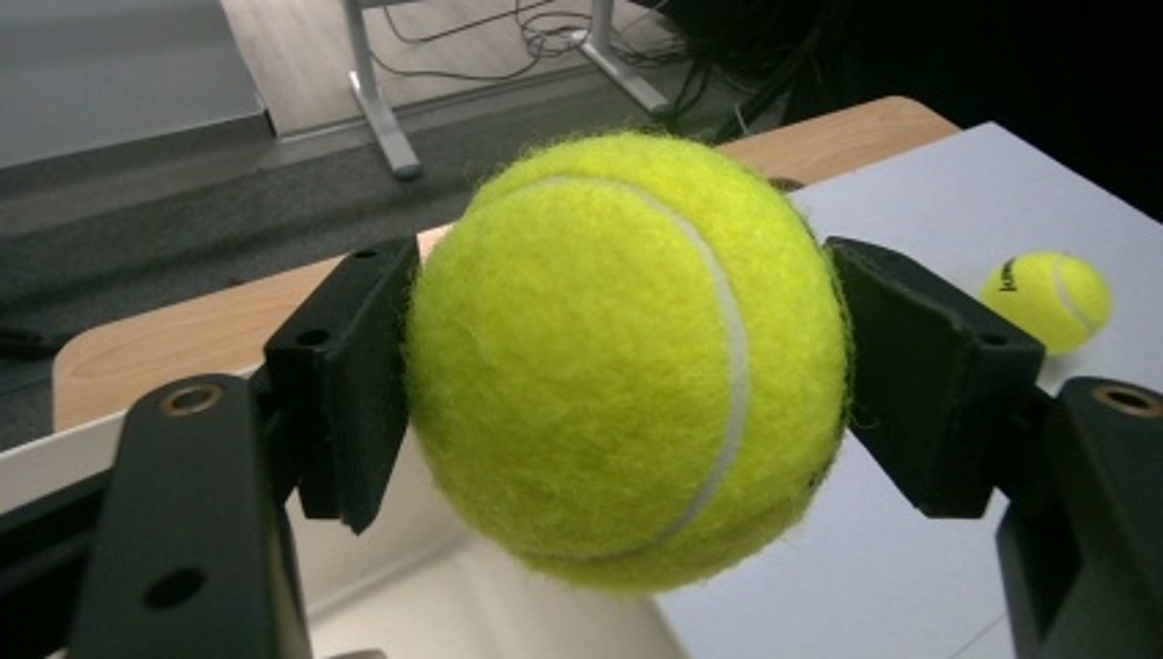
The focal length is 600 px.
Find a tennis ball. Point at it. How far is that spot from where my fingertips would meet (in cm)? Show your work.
Where the fingertips would meet: pixel (607, 303), depth ≈ 10.8 cm
Tennis ball: pixel (626, 347), depth ≈ 7.4 cm
Ahead = object depth − fingertip depth = 7.4 − 10.8 = -3.4 cm
Right of the fingertips ≈ 0.1 cm
Down from the fingertips ≈ 0.7 cm
Straight-line distance = √(ahead² + right² + down²) = √((-3.4)² + 0.1² + 0.7²) = 3.5 cm
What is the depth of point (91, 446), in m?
0.163
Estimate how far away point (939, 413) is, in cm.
7.9
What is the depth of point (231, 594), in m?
0.049
